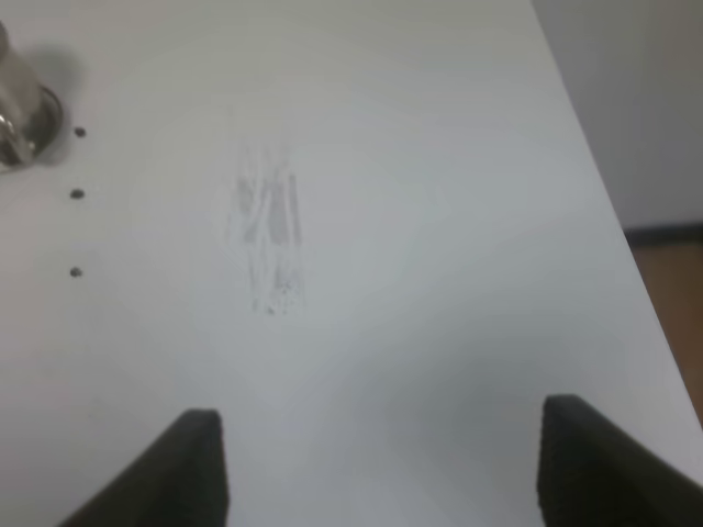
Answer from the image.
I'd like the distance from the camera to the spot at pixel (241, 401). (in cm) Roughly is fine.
44
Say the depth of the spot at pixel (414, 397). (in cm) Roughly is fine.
44
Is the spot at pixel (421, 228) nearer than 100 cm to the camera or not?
Yep.
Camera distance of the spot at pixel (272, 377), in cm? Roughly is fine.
45
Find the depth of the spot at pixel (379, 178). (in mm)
530
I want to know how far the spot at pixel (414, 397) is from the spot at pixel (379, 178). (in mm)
180
